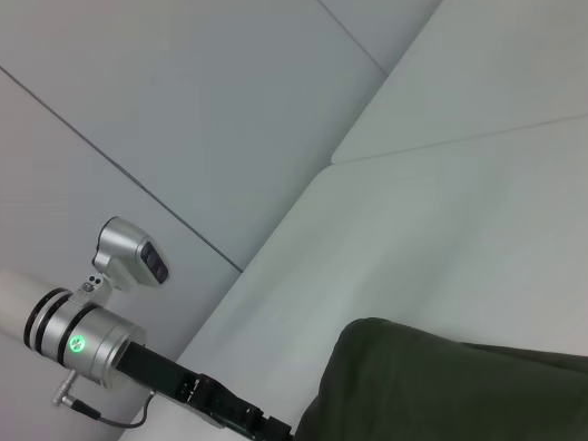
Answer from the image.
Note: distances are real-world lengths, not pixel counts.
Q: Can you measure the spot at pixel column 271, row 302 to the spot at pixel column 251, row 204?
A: It's about 8.6 inches.
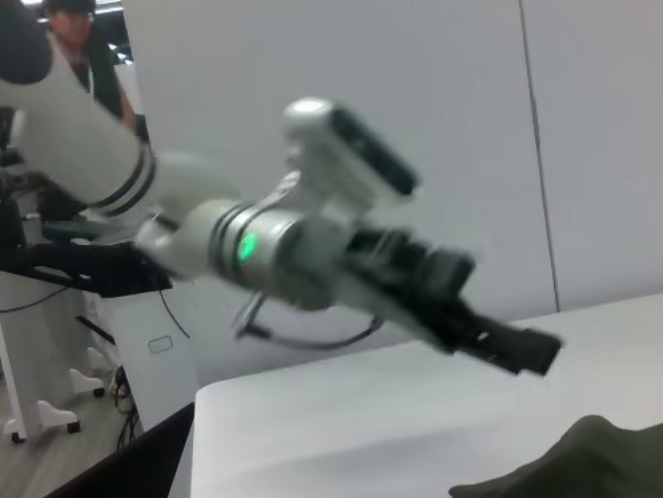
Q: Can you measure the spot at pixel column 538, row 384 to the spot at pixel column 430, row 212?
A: It's about 9.8 inches.
